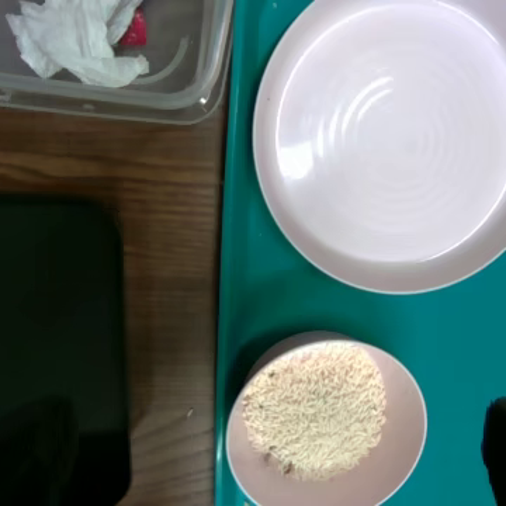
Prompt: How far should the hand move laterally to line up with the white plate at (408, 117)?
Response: right: 76 millimetres

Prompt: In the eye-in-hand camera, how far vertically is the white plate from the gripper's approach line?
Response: up: 25 millimetres

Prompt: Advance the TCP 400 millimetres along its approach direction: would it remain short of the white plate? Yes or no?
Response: no

